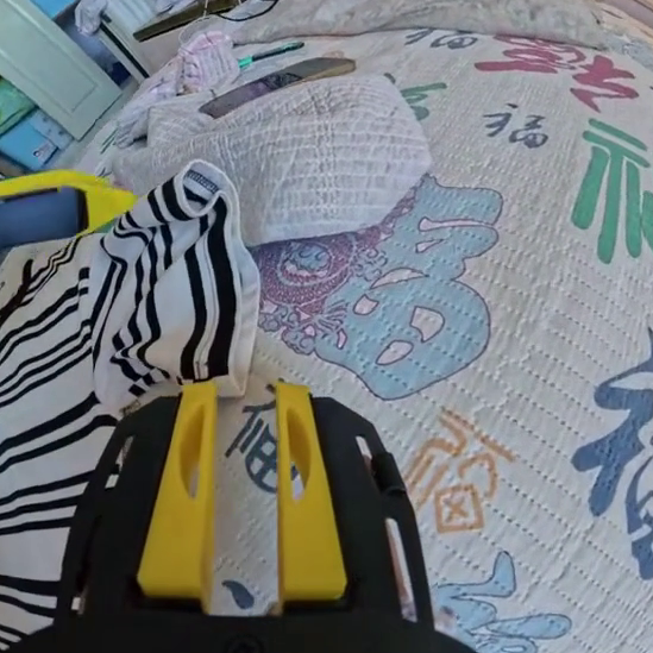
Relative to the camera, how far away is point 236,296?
0.582 ft

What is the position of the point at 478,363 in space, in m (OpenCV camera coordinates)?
(0.070, 0.014, 0.147)

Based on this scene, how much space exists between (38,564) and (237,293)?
24.8cm

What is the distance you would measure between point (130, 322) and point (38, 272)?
0.732 feet

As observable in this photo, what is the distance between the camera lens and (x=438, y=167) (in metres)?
0.207

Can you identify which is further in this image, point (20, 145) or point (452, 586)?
point (20, 145)

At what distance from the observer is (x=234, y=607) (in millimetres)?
115

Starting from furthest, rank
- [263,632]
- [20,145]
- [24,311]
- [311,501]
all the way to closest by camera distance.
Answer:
[20,145] > [24,311] > [311,501] > [263,632]

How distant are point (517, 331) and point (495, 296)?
2.0 cm

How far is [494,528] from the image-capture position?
0.371 ft

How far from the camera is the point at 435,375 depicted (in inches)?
5.90

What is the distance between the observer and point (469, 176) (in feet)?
0.648

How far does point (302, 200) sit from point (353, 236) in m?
0.041

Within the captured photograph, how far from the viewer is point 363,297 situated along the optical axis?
0.579 ft

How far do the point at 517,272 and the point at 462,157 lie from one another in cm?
9.3

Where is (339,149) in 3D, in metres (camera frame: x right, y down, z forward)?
(0.010, -0.094, 0.170)

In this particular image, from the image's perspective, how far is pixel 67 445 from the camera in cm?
17.8

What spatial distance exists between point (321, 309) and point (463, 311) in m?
0.071

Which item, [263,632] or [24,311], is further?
[24,311]

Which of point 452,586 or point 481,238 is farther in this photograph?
point 481,238

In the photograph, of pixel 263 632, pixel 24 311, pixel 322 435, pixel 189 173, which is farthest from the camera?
pixel 24 311

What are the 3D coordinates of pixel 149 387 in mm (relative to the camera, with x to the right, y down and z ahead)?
(-108, 34, 182)

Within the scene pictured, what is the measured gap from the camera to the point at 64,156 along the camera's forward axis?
1.247m
